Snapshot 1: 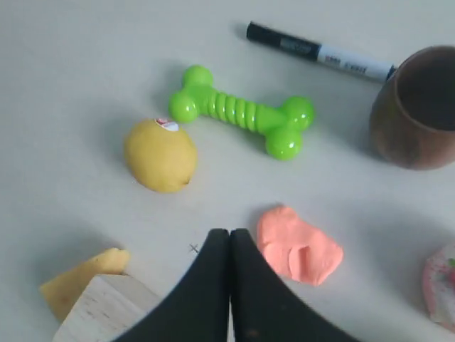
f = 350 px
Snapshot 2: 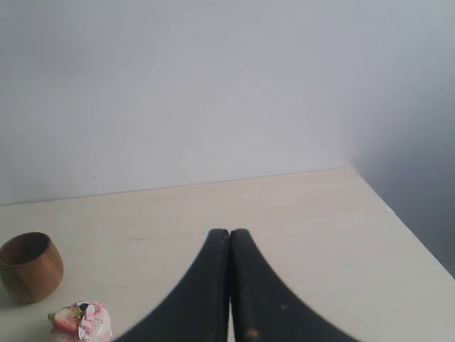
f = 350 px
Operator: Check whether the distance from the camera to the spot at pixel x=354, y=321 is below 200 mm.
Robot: No
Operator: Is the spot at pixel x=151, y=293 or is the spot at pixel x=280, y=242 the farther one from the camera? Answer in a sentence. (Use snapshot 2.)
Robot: For the spot at pixel x=151, y=293 versus the spot at pixel x=280, y=242, the deeper object is the spot at pixel x=280, y=242.
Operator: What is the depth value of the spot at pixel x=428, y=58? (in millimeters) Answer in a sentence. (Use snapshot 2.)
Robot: The camera's distance to the spot at pixel x=428, y=58 comes out to 632 mm.
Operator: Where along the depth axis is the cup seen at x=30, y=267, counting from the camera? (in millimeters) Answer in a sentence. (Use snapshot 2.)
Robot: The camera sees the cup seen at x=30, y=267 at a depth of 445 mm.
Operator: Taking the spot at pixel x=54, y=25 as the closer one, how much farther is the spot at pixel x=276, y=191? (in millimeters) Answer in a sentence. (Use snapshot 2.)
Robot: Measured from the camera, the spot at pixel x=276, y=191 sits behind the spot at pixel x=54, y=25 by 175 mm.
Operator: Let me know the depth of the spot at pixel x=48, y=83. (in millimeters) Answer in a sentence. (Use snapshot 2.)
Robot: The camera's distance to the spot at pixel x=48, y=83 comes out to 554 mm.
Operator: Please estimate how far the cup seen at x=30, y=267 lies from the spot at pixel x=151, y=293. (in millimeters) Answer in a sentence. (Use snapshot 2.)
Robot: distance from the cup seen at x=30, y=267 to the spot at pixel x=151, y=293 is roughly 160 mm
